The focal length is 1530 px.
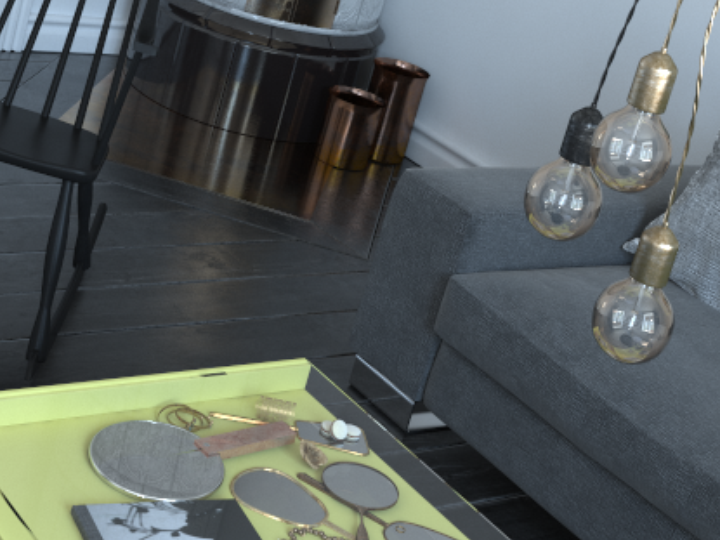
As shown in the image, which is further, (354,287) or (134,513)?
(134,513)

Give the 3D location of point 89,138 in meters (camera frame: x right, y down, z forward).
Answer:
(-0.55, -0.27, 3.11)

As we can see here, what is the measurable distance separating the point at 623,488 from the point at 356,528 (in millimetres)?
9382

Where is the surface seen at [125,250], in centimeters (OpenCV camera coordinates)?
(-53, -4, 350)

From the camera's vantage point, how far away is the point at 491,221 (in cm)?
294

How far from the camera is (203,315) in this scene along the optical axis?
3.32m

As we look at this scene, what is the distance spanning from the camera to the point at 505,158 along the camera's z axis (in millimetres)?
4410

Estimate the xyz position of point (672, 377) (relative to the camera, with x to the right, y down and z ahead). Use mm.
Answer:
(538, 178, 2741)

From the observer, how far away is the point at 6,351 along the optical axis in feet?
9.65

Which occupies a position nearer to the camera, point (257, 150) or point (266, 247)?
point (266, 247)

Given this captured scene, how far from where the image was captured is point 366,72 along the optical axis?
4638mm

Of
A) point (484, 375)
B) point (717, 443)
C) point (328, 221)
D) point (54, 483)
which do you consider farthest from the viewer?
point (54, 483)

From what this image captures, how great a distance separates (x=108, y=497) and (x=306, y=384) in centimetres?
220

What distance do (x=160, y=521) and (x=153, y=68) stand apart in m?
7.18

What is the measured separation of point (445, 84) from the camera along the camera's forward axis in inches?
180

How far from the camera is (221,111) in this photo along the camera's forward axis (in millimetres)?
4435

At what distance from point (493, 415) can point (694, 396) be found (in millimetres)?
380

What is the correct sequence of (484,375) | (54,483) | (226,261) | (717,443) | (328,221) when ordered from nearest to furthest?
1. (717,443)
2. (484,375)
3. (226,261)
4. (328,221)
5. (54,483)

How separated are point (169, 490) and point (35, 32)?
8431mm

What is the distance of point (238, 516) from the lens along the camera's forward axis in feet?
37.9

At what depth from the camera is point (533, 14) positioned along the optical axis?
14.1 ft

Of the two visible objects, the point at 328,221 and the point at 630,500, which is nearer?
the point at 630,500

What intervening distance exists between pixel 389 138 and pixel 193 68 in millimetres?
616
